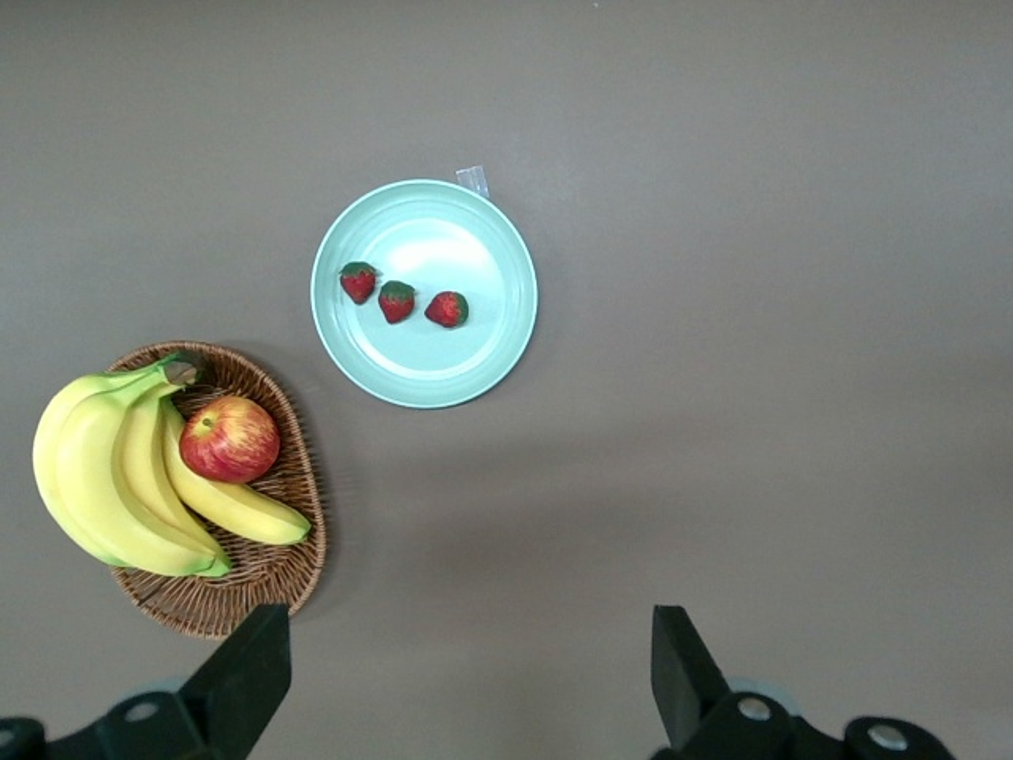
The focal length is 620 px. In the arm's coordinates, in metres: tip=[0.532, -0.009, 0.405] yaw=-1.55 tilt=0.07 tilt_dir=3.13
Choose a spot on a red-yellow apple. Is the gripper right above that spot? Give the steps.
Red-yellow apple: at (228, 440)
Going straight down, the gripper lands at: (501, 385)
Gap right in the image ≈ -0.226 m
Gap up in the image ≈ -0.031 m
Image right, in the arm's axes = (cos(yaw), sin(yaw)) = (cos(-1.55), sin(-1.55)) = (0.021, -1.000)
Image up, in the arm's axes = (-sin(yaw), cos(yaw)) = (1.000, 0.021)
Move = gap right × image right + gap up × image up = -0.226 × (0.021, -1.000) + (-0.031) × (1.000, 0.021) = (-0.036, 0.225) m
Target = tip + move = (0.532, -0.009) + (-0.036, 0.225) = (0.496, 0.216) m
Length of the move = √((-0.036)² + 0.225²) = 0.228 m
Lined up (within 0.02 m)? 0.228 ≥ 0.02, so no
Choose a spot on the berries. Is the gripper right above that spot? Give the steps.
Berries: at (398, 298)
Going straight down, the gripper lands at: (501, 385)
Gap right in the image ≈ -0.087 m
Gap up in the image ≈ 0.082 m
Image right, in the arm's axes = (cos(yaw), sin(yaw)) = (cos(-1.55), sin(-1.55)) = (0.021, -1.000)
Image up, in the arm's axes = (-sin(yaw), cos(yaw)) = (1.000, 0.021)
Move = gap right × image right + gap up × image up = -0.087 × (0.021, -1.000) + 0.082 × (1.000, 0.021) = (0.080, 0.089) m
Target = tip + move = (0.532, -0.009) + (0.080, 0.089) = (0.612, 0.080) m
Length of the move = √(0.080² + 0.089²) = 0.120 m
Lined up (within 0.02 m)? 0.120 ≥ 0.02, so no
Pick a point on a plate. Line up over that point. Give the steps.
Plate: at (475, 372)
Going straight down, the gripper lands at: (501, 385)
Gap right in the image ≈ -0.023 m
Gap up in the image ≈ 0.013 m
Image right, in the arm's axes = (cos(yaw), sin(yaw)) = (cos(-1.55), sin(-1.55)) = (0.021, -1.000)
Image up, in the arm's axes = (-sin(yaw), cos(yaw)) = (1.000, 0.021)
Move = gap right × image right + gap up × image up = -0.023 × (0.021, -1.000) + 0.013 × (1.000, 0.021) = (0.013, 0.023) m
Target = tip + move = (0.532, -0.009) + (0.013, 0.023) = (0.545, 0.014) m
Length of the move = √(0.013² + 0.023²) = 0.026 m
Lined up before the move (within 0.02 m)? 0.026 ≥ 0.02, so no
